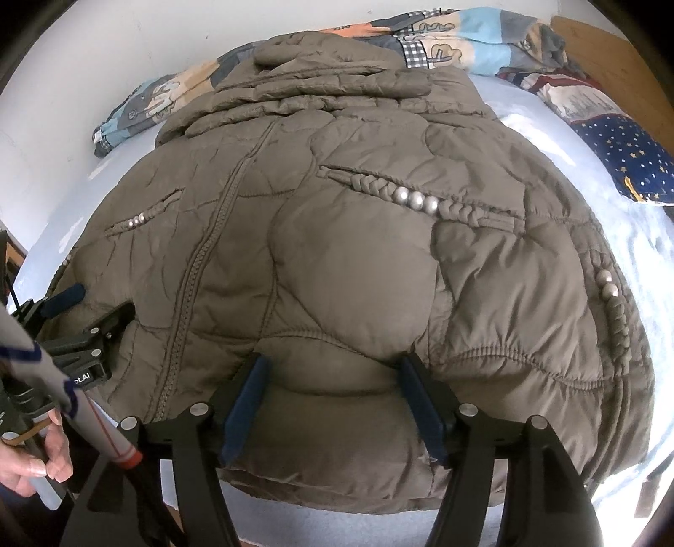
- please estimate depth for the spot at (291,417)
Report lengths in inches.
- Roughly 4.1 in.
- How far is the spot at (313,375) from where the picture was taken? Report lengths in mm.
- It's roughly 111 mm from the lens.
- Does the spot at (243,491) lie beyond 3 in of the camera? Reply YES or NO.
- YES
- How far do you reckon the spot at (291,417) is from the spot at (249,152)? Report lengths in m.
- Approximately 0.214 m.
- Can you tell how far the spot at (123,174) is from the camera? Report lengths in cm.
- 37.8 cm from the camera.
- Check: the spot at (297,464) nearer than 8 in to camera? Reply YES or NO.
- YES
